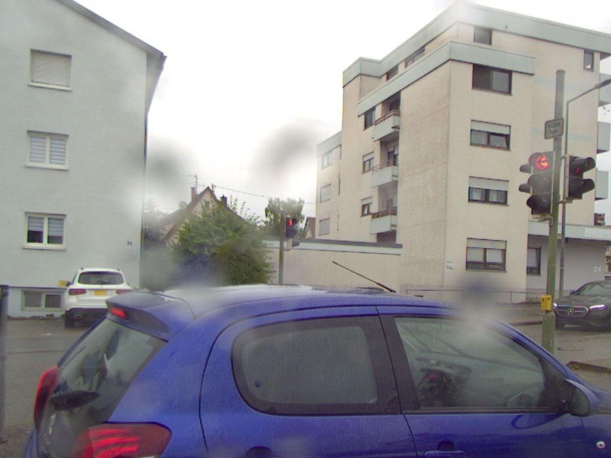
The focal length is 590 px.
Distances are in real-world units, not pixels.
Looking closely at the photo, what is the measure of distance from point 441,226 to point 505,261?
4.23 meters

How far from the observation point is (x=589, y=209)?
1378 inches

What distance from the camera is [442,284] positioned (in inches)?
1151

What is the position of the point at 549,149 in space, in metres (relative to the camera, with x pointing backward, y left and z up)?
(-8.04, -3.28, 1.02)

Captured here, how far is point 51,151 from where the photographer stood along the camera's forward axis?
798 inches

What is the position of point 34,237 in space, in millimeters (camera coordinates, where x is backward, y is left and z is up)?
(-22454, 10423, -324)

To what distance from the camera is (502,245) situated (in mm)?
30601

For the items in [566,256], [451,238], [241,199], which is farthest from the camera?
[566,256]

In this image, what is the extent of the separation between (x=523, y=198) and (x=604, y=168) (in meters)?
31.6

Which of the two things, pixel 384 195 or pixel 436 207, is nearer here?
pixel 436 207

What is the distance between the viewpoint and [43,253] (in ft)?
64.5

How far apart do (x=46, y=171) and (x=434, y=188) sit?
60.8 feet

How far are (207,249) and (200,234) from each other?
616mm

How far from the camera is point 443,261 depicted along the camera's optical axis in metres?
29.4

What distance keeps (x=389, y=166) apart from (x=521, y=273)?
9.30m

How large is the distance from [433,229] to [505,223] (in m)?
3.95

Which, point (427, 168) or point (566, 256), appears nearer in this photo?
point (427, 168)

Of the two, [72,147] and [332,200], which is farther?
[332,200]

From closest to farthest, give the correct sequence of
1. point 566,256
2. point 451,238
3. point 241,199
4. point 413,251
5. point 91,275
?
point 91,275
point 241,199
point 451,238
point 413,251
point 566,256

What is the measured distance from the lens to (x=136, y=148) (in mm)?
20970

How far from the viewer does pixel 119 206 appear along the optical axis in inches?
812

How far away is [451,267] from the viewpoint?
29452mm

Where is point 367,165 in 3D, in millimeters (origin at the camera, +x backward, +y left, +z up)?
(-38401, -3970, 3909)
